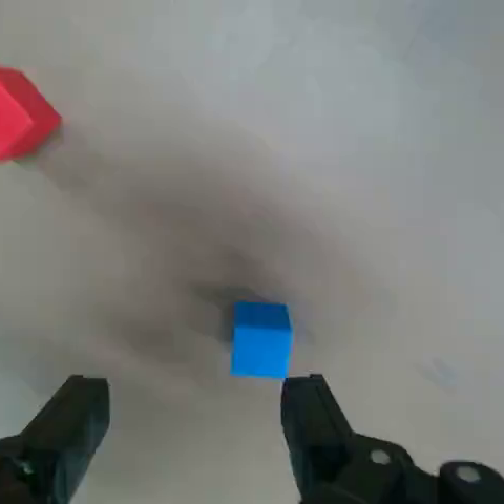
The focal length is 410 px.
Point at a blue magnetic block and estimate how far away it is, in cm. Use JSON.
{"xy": [260, 337], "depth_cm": 24.5}
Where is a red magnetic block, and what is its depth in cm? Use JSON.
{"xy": [1, 111], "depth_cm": 20.2}
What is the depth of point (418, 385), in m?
0.296
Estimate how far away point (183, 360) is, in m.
0.296
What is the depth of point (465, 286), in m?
0.268
